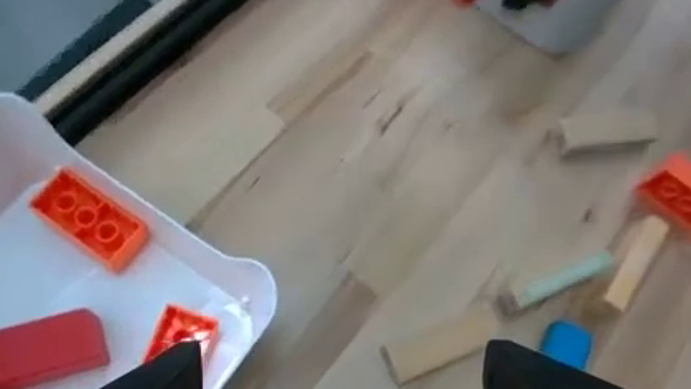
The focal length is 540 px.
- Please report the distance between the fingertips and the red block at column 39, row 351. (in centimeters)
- Distance is 23.7 centimeters.
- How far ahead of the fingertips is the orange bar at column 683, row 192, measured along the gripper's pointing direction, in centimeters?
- Close to 27.9 centimeters.
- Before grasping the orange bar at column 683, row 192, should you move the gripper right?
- Yes
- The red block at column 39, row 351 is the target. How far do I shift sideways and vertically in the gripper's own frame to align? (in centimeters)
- It's 14.9 centimeters to the left and 8.4 centimeters down.
